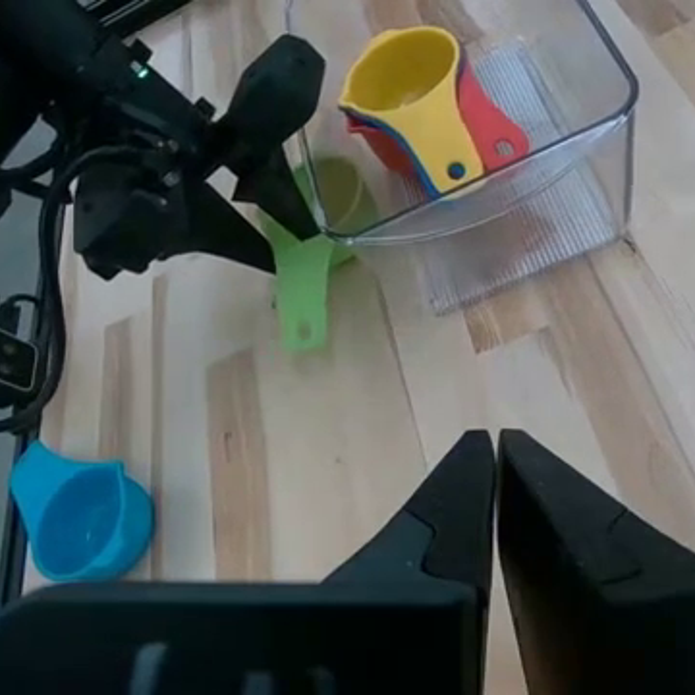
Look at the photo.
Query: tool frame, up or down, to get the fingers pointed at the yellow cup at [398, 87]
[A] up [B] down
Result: [A]
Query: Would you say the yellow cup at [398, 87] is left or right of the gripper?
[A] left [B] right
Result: [A]
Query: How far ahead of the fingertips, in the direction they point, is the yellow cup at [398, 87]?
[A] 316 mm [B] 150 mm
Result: [A]
